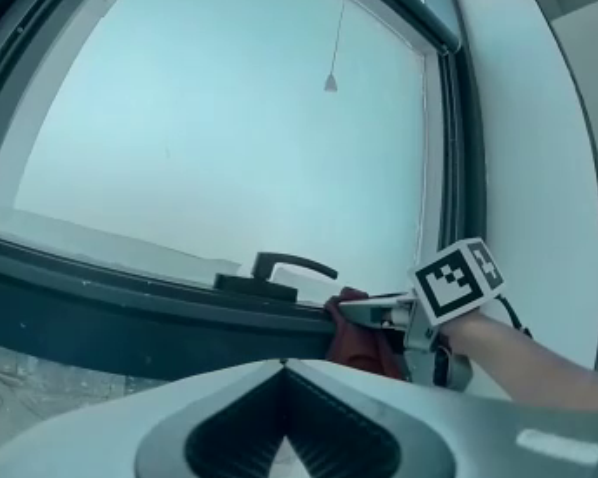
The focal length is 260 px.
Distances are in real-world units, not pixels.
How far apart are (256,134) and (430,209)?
0.426m

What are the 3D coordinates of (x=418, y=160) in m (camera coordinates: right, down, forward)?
(0.288, -0.187, 0.597)

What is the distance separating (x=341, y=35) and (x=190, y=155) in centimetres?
44.6

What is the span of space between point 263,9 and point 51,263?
0.536 metres

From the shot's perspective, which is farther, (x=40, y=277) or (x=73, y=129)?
(x=73, y=129)

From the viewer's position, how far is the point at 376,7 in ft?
1.728

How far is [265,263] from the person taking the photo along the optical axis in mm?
347

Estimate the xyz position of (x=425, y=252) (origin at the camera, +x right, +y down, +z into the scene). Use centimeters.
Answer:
(28.4, 3.2, 56.8)

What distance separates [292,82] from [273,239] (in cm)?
28.0

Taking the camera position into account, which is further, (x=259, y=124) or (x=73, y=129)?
(x=259, y=124)

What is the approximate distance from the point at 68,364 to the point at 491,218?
77.6 centimetres

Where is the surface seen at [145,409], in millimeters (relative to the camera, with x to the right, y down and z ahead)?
(-47, 54, 65)

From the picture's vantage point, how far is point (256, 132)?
1.263 ft

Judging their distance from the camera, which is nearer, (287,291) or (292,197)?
(287,291)

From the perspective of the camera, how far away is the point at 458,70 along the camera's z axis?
0.608 meters

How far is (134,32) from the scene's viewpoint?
0.288m

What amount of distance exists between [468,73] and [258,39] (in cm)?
58.6

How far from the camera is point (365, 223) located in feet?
1.620

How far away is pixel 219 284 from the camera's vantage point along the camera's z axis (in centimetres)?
31.4

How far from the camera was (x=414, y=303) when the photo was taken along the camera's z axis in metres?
0.262

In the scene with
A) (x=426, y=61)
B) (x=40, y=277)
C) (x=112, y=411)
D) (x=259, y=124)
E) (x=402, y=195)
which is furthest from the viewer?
(x=426, y=61)

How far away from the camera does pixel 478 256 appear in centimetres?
24.3

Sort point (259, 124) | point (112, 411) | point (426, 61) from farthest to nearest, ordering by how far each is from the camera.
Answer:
point (426, 61)
point (259, 124)
point (112, 411)
